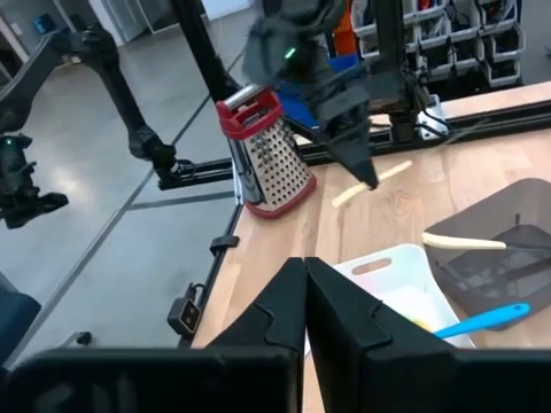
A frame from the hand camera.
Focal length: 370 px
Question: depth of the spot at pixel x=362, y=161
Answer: Looks like 46.7 cm.

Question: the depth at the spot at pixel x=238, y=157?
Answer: It's about 72.8 cm away.

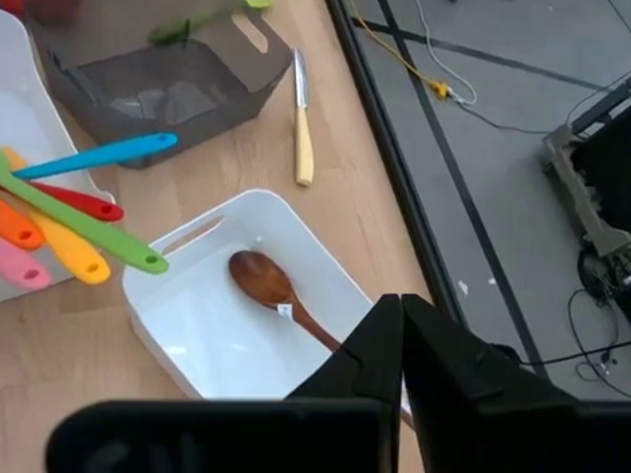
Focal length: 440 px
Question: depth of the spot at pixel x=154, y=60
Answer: Looks like 47.9 cm.

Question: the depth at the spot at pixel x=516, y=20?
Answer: It's about 307.5 cm away.

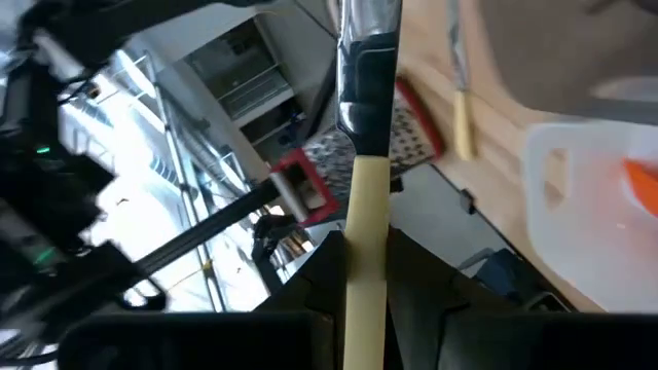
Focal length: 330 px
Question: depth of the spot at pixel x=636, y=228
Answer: Looks like 23.7 cm.

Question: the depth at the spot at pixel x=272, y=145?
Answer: It's about 560.3 cm away.

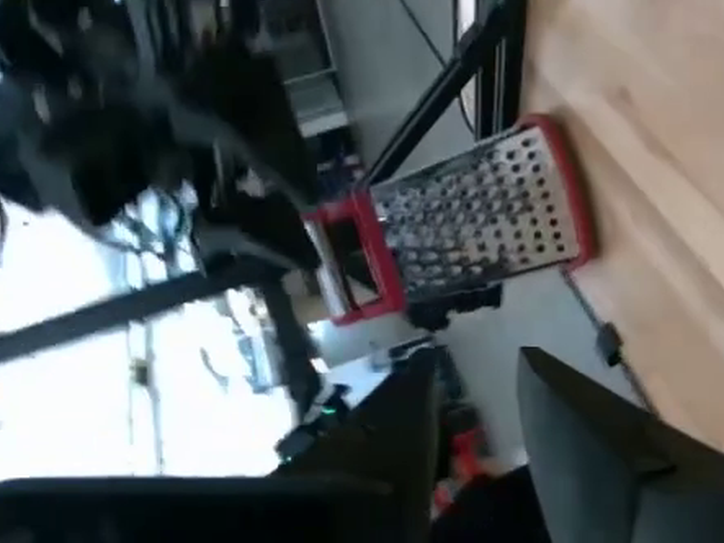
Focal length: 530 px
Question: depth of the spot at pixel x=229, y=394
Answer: Looks like 424.8 cm.

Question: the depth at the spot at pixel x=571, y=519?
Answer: It's about 7.5 cm away.

